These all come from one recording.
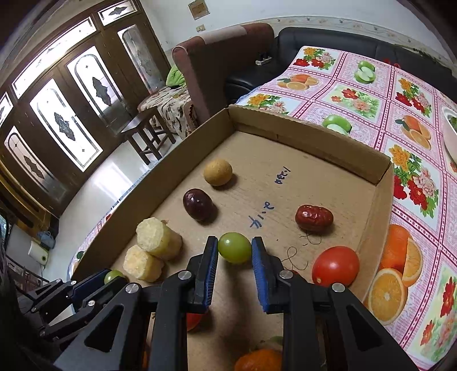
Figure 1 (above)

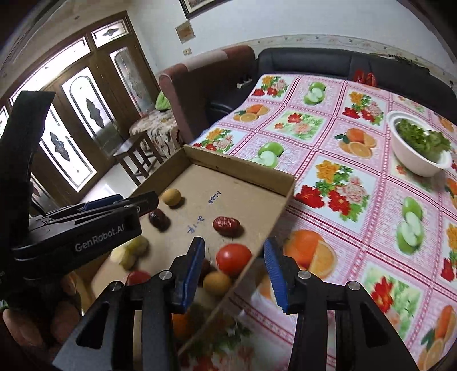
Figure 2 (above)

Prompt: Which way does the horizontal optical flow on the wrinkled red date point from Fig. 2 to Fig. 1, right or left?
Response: Right

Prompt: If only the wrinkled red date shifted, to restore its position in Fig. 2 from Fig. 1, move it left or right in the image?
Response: Left

